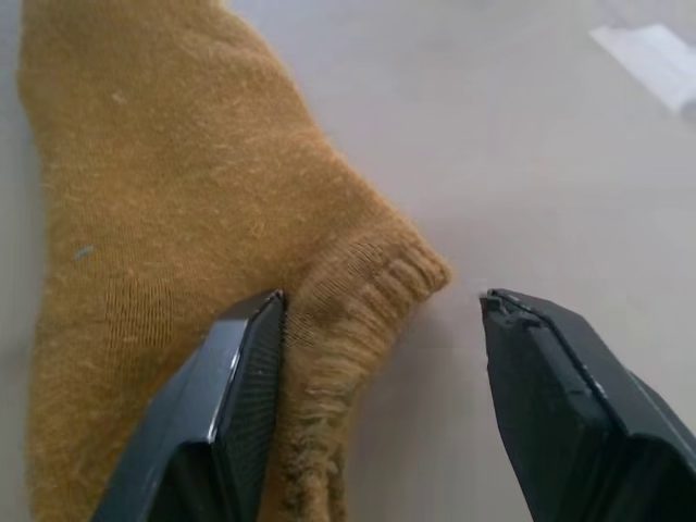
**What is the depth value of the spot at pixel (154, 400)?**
Approx. 0.064 m.

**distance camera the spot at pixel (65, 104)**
Approx. 0.121 m.

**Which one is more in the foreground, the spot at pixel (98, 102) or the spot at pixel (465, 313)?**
The spot at pixel (465, 313).

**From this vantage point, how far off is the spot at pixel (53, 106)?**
Approx. 0.121 m.

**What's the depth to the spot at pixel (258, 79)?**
Approx. 0.129 m.

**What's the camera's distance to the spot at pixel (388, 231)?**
Approx. 0.102 m.

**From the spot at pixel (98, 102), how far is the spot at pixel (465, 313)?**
Approx. 0.117 m.

